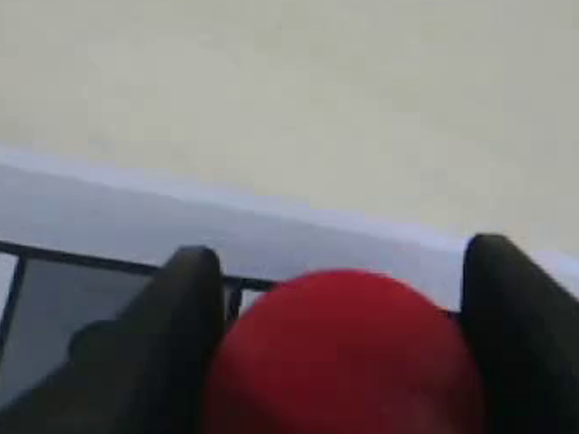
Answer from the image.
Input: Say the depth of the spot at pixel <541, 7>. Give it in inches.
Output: approx. 7.4 inches
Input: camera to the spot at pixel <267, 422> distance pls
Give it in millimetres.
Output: approx. 100 millimetres
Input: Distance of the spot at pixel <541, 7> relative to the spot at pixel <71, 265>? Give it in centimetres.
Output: approx. 11.9 centimetres
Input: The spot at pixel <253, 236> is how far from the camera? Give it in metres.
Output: approx. 0.185 metres
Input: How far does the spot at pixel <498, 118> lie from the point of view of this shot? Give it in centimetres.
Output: approx. 18.6 centimetres
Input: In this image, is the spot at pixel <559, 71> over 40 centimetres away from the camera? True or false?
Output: false
